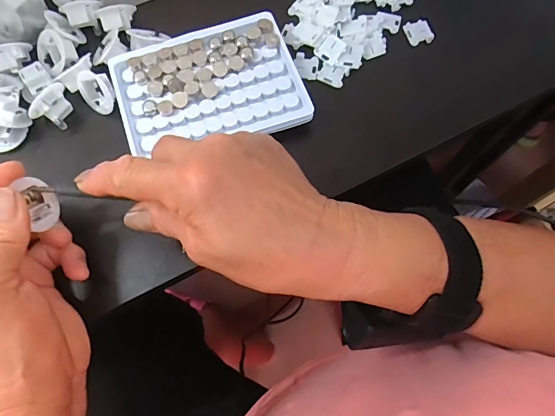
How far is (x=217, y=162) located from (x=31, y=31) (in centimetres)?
24.7

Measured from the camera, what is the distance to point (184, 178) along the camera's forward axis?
195 millimetres

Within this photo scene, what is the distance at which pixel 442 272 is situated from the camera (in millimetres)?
222

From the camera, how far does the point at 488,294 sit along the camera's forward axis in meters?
0.234

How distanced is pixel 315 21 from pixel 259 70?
6.8 centimetres

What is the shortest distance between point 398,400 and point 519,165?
3.376ft

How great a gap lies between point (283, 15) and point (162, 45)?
105 millimetres

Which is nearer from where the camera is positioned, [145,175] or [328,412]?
[145,175]

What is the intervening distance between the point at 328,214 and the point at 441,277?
0.069 m

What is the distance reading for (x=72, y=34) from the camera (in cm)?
32.5

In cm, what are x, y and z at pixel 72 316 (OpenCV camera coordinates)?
(-12.2, 6.5, 24.8)

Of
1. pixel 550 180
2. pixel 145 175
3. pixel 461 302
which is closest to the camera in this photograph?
pixel 145 175

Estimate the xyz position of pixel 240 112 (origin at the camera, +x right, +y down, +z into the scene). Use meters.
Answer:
(-0.026, -0.068, 0.298)

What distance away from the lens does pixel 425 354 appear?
30.7cm

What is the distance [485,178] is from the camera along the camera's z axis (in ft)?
4.058

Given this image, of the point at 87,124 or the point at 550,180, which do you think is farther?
the point at 550,180

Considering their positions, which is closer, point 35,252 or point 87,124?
point 35,252

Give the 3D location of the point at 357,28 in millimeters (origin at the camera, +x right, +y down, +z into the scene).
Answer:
(64, -143, 331)

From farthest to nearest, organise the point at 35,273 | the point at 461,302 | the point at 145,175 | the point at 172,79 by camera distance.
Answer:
1. the point at 172,79
2. the point at 35,273
3. the point at 461,302
4. the point at 145,175

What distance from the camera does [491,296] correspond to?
0.770ft

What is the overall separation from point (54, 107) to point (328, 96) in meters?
0.202

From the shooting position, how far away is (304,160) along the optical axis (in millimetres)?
319

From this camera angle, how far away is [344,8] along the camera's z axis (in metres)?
0.337
